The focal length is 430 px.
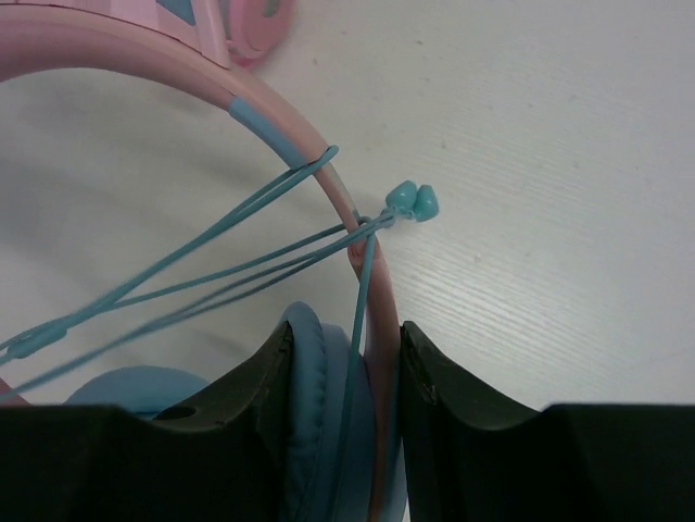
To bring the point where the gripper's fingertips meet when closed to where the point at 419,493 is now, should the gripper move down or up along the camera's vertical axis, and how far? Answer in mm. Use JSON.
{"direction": "down", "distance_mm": 27}

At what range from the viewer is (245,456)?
69 mm

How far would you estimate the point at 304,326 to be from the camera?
0.442 ft

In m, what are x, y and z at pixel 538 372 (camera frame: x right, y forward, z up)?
(0.124, 0.284, -0.073)

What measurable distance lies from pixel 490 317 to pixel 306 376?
0.201 m

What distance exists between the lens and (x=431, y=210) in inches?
11.15

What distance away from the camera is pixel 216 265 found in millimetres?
298

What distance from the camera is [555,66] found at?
28.9 centimetres

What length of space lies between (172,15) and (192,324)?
0.238 m

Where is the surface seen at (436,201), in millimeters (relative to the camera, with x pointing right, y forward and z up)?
(56, 285, 41)

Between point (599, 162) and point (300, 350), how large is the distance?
261 millimetres

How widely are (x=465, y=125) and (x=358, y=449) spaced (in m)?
0.240

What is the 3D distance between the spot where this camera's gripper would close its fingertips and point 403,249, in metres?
0.151

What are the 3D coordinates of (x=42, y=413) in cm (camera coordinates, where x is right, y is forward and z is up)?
(-2.5, 3.4, -1.2)

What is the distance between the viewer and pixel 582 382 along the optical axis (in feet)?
0.928

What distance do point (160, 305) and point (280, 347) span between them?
217mm

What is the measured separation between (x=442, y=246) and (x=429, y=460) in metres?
0.219

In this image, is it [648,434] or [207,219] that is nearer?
[648,434]

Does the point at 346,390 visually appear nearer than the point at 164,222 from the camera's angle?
Yes

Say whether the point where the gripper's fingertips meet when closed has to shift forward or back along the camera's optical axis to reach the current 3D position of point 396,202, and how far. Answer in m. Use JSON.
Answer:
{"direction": "forward", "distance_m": 0.136}

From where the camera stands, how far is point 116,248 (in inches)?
11.88

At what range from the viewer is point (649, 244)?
283mm

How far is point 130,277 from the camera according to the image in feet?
0.987

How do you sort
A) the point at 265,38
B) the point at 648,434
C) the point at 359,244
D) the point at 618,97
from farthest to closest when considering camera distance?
the point at 618,97
the point at 265,38
the point at 359,244
the point at 648,434

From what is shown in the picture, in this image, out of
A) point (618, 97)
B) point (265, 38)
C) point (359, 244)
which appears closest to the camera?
point (359, 244)

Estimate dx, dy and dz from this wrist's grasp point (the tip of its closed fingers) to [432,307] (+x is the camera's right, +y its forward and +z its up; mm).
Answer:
(56, 141, -6)
